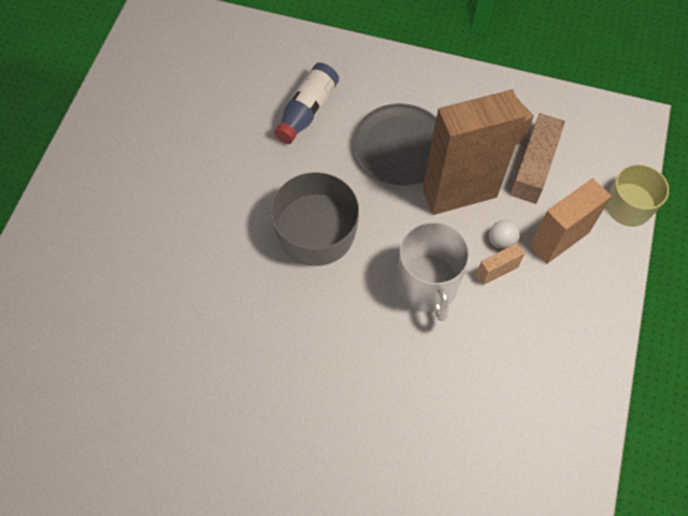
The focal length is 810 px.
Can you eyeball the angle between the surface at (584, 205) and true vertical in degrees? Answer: ~89°.
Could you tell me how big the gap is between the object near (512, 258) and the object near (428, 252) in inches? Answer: ~1 inch.
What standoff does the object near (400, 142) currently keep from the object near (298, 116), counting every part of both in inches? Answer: ~2 inches.
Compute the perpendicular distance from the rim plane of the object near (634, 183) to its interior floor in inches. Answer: ~2 inches.
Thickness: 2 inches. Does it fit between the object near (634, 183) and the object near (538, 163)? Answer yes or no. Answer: Yes.
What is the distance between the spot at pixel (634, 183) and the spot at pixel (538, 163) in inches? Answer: ~6 inches.
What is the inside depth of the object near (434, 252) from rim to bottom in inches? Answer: ~4 inches.
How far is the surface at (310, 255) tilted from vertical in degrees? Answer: ~3°.
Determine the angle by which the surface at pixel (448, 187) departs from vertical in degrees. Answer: ~0°.
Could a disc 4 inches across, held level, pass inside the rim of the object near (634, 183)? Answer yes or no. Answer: No.
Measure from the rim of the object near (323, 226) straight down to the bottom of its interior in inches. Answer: ~2 inches.
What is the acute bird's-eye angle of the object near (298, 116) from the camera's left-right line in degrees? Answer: ~62°.
